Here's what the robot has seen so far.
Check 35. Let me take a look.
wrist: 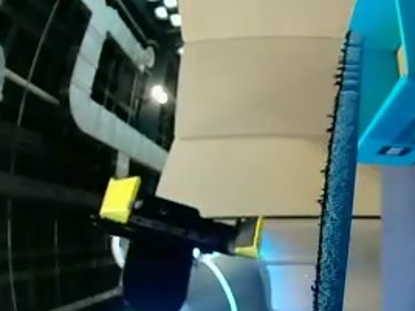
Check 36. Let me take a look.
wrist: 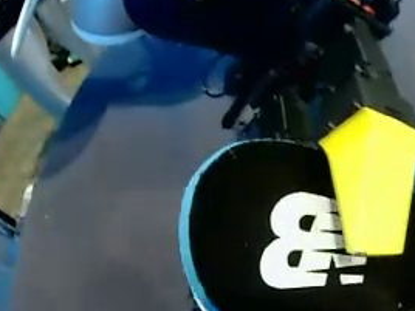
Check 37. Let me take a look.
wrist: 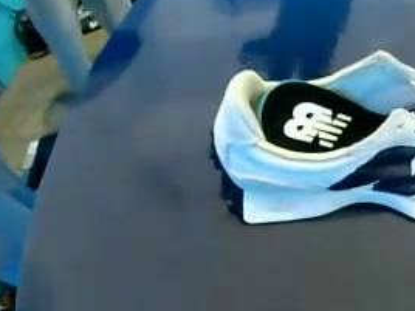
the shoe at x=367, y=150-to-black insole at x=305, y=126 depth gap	0.04 m.
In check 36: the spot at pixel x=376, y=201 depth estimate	0.08 m.
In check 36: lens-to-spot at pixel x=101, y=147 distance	0.33 m.
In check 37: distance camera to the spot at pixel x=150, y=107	0.38 m.
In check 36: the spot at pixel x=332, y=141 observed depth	0.09 m.
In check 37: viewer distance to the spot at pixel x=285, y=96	0.23 m.
